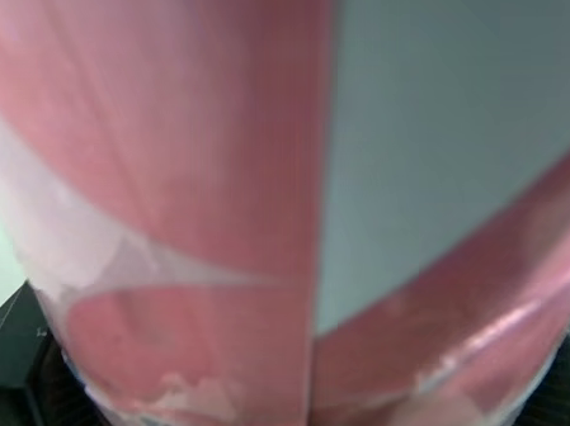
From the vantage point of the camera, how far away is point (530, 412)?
0.08m

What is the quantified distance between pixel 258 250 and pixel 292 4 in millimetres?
30

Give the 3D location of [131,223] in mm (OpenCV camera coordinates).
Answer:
(-18, 1, 59)

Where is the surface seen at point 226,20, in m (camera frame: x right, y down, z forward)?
(-0.007, -0.023, 0.057)

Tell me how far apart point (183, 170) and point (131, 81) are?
0.01 metres

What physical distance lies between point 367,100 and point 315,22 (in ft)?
0.04

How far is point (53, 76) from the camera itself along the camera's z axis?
6.6cm

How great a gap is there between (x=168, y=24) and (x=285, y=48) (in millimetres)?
14

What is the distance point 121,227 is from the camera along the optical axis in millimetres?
60

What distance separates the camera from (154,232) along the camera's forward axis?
0.06 meters

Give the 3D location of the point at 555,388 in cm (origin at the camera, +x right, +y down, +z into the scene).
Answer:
(3.6, 2.3, 7.0)

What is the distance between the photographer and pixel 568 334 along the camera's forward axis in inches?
2.68

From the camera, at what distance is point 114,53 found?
0.194 ft

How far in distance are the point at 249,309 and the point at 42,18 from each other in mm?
49

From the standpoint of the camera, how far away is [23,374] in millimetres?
62

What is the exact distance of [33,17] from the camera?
67 mm

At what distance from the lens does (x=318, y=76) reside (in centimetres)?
6.1

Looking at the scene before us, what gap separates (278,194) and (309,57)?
0.059ft
